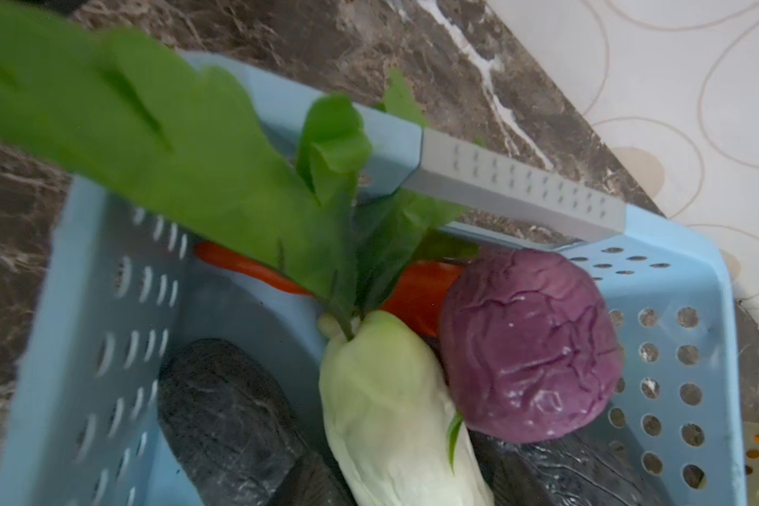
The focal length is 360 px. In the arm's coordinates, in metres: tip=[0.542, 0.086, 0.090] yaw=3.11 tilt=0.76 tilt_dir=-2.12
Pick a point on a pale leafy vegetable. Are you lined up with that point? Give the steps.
Pale leafy vegetable: at (398, 438)
Where the gripper would land if lowered vertically: (390, 469)
Error right in the image ≈ 0.002 m
Error up in the image ≈ 0.007 m
Image right, in the arm's axes = (cos(yaw), sin(yaw)) = (cos(3.11), sin(3.11)) = (-1.000, 0.032)
Image up, in the arm's axes = (-sin(yaw), cos(yaw)) = (-0.032, -1.000)
Move = error right × image right + error up × image up = 0.002 × (-1.000, 0.032) + 0.007 × (-0.032, -1.000) = (-0.002, -0.007) m
Goal = tip + move = (0.542, 0.086) + (-0.002, -0.007) = (0.540, 0.079) m
Length of the move = √((-0.002)² + (-0.007)²) = 0.007 m
Lined up (within 0.02 m)? 0.007 < 0.02, so yes
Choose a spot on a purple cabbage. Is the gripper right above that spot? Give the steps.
Purple cabbage: at (526, 349)
Where the gripper would land if lowered vertically: (390, 469)
Error right in the image ≈ 0.030 m
Error up in the image ≈ 0.031 m
Image right, in the arm's axes = (cos(yaw), sin(yaw)) = (cos(3.11), sin(3.11)) = (-1.000, 0.032)
Image up, in the arm's axes = (-sin(yaw), cos(yaw)) = (-0.032, -1.000)
Move = error right × image right + error up × image up = 0.030 × (-1.000, 0.032) + 0.031 × (-0.032, -1.000) = (-0.031, -0.030) m
Goal = tip + move = (0.542, 0.086) + (-0.031, -0.030) = (0.511, 0.056) m
Length of the move = √((-0.031)² + (-0.030)²) = 0.043 m
Lined up (within 0.02 m)? 0.043 ≥ 0.02, so no
